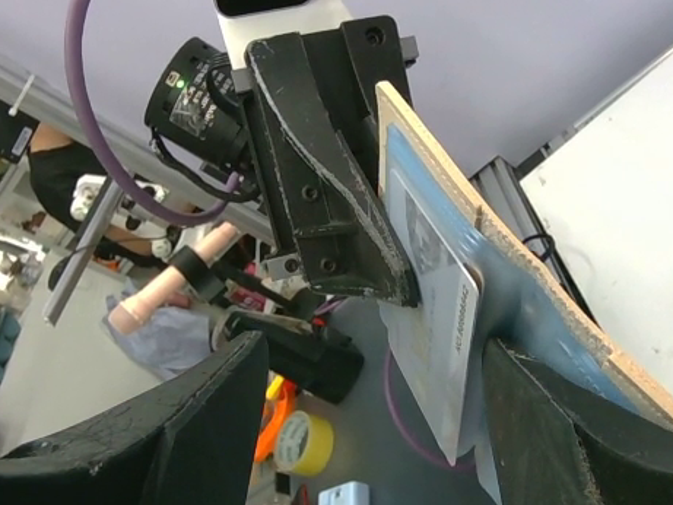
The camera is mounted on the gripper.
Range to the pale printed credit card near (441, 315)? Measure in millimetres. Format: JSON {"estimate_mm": 154}
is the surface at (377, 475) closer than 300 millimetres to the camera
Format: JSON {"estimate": false}
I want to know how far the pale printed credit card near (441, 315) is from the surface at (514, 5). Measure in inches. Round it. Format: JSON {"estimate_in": 24}
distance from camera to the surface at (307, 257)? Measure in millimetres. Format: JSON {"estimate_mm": 234}
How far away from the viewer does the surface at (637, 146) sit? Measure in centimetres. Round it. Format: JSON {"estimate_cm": 64}
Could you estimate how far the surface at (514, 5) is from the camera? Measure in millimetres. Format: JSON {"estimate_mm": 654}
